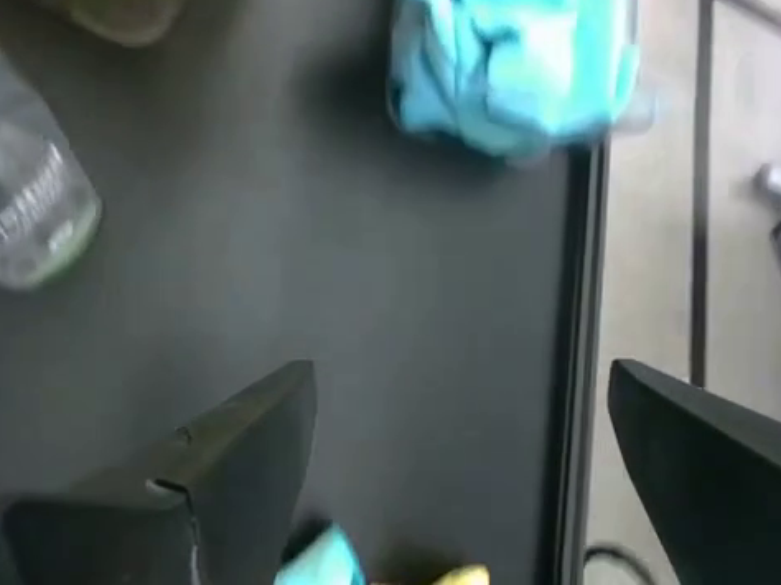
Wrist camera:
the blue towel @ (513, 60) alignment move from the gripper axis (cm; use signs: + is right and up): +4.6, +7.3
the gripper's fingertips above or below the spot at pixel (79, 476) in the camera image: above
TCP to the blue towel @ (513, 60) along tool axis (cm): 24.3
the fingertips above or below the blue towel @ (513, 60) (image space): below
